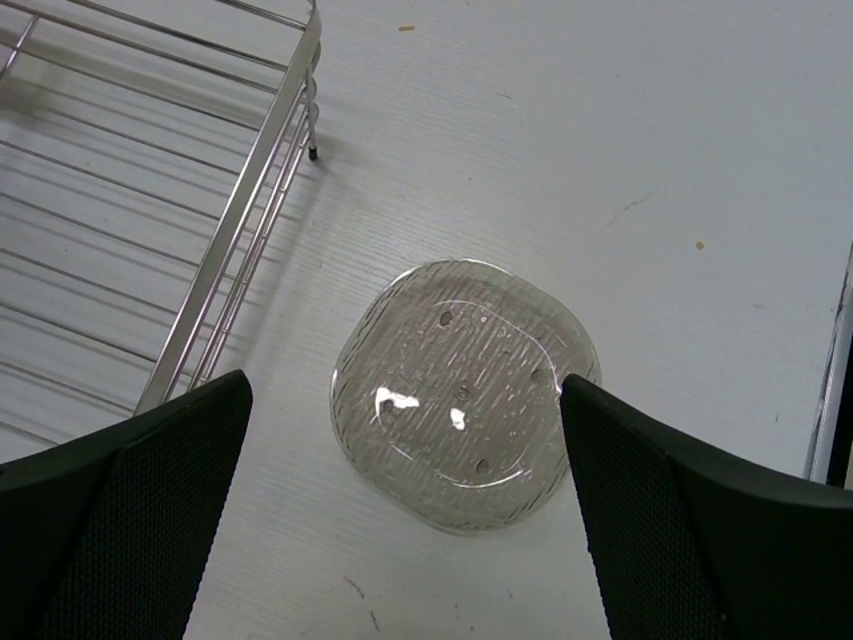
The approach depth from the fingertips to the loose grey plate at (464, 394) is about 8.7 cm.
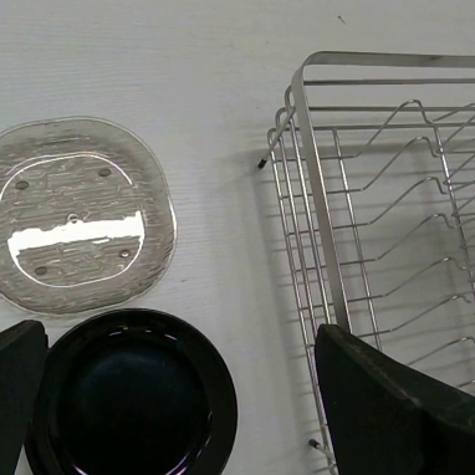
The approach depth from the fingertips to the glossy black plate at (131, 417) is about 6.2 cm.
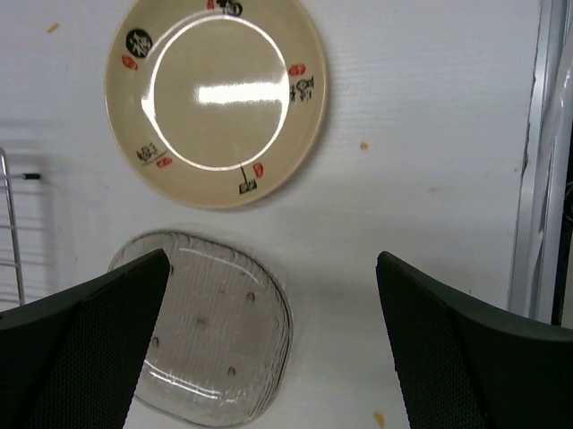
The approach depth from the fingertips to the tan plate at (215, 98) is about 13.4 cm.
